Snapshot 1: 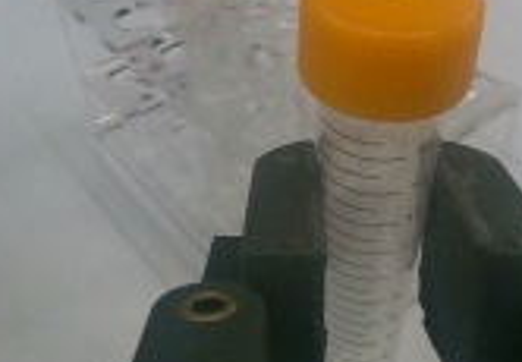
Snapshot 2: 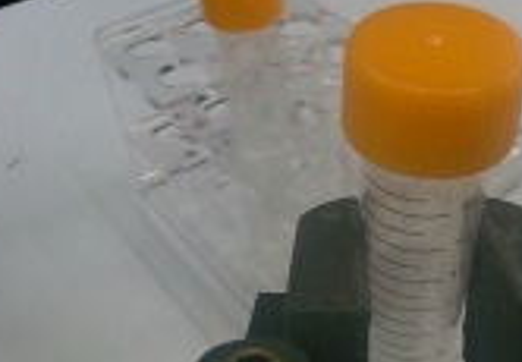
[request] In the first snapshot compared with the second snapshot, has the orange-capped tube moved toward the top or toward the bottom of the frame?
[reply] Toward the top
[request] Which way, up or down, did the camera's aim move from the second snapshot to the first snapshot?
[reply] Down
